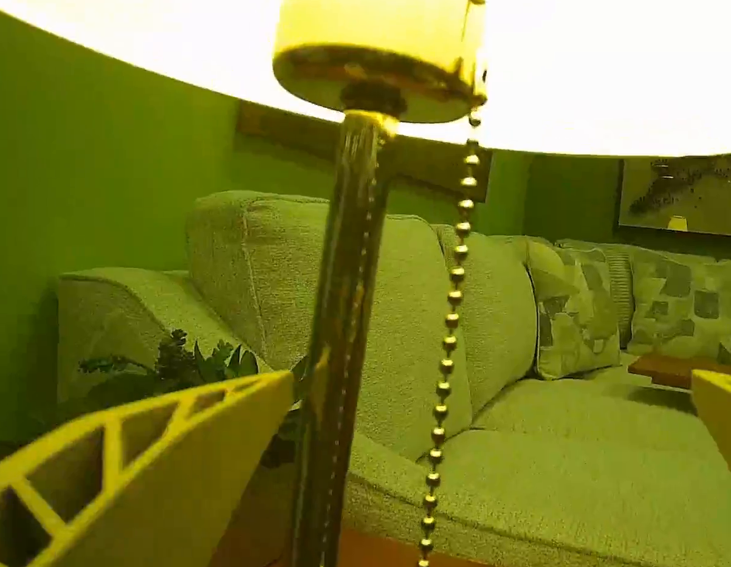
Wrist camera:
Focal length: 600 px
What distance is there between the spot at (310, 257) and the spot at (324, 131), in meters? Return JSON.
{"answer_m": 0.570}
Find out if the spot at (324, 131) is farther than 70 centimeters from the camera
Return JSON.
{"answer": true}
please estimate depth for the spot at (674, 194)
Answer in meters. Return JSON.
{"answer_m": 2.548}
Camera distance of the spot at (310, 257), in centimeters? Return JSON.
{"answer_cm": 87.4}
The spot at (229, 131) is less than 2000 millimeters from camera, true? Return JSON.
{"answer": true}
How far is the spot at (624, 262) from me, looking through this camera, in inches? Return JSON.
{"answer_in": 88.7}
